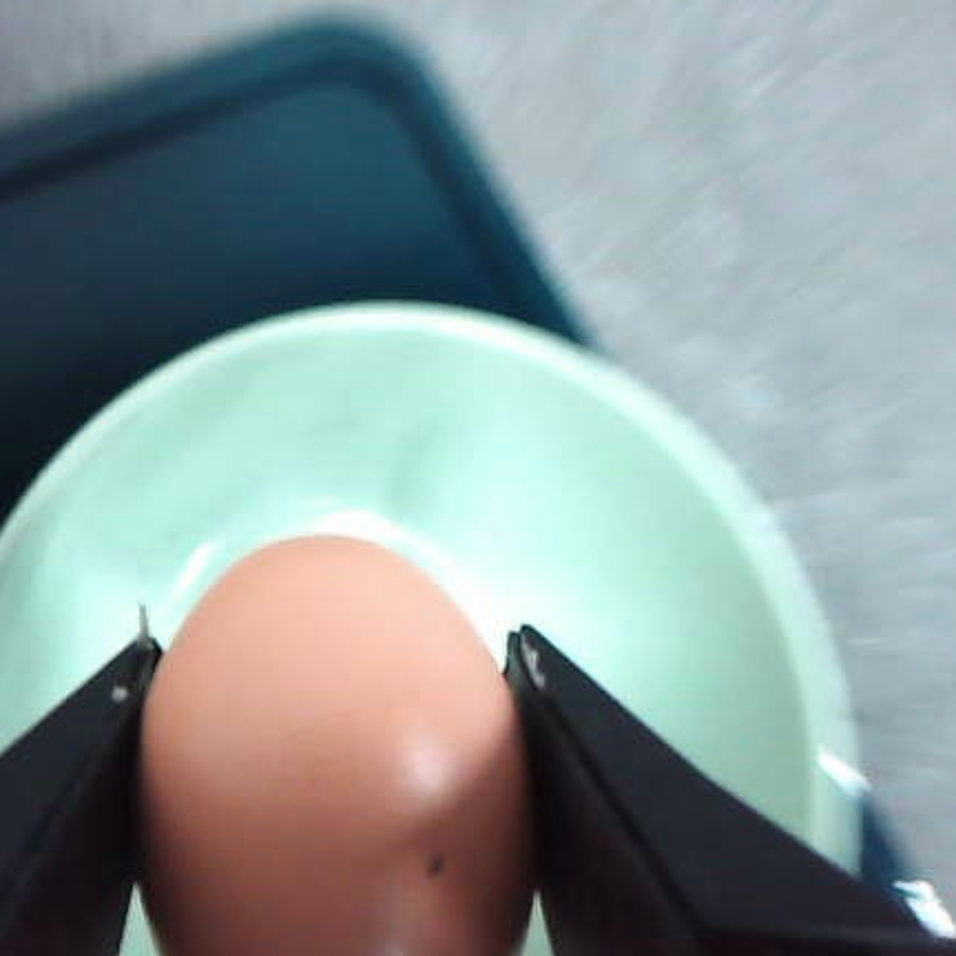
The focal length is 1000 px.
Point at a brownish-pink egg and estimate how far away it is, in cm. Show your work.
Pixel: (337, 784)
Edges: (142, 745), (521, 745)
Apparent size = 521 - 142 = 379 px
True size ~ 3.8 cm
Distance from the camera = focal length * true size / apparent size = 1000 * 3.8 / 379 = 10.0 cm
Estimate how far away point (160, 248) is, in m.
0.222
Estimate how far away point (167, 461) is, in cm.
16.8
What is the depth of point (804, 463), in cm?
24.5
